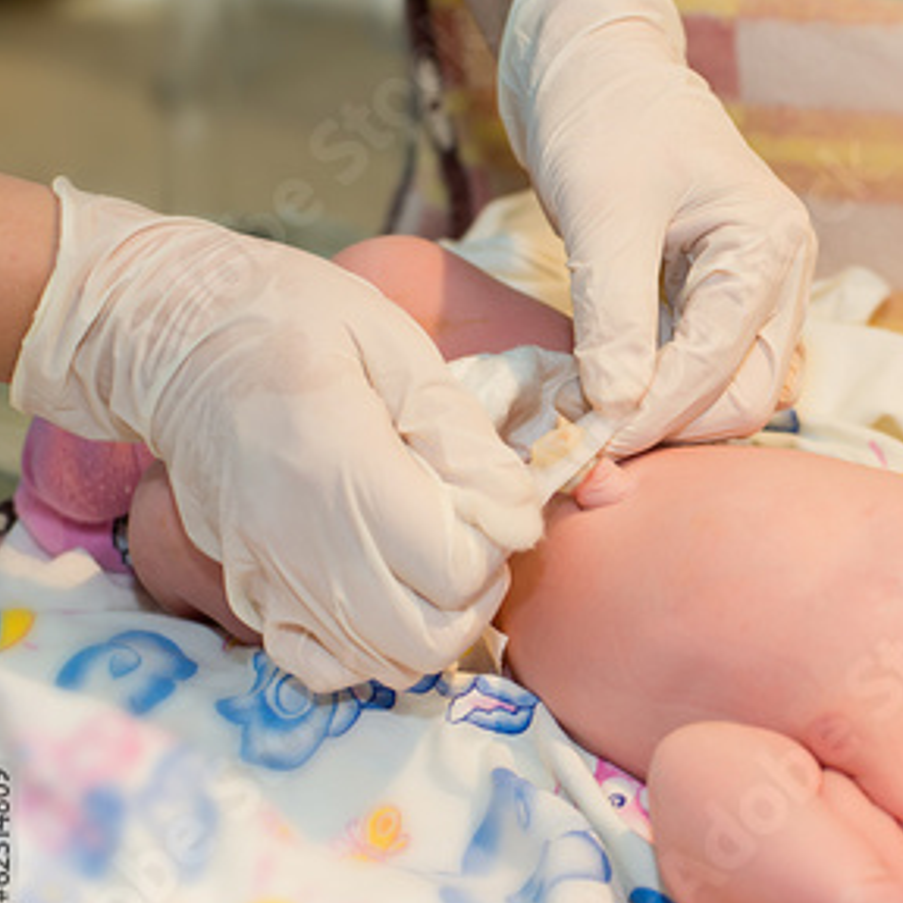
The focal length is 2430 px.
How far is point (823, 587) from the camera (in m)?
0.720
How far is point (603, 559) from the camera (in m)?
0.737
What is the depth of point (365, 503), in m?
0.676
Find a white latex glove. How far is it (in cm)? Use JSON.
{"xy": [283, 434], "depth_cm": 67.5}
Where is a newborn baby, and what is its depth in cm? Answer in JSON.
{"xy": [835, 663], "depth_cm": 71.0}
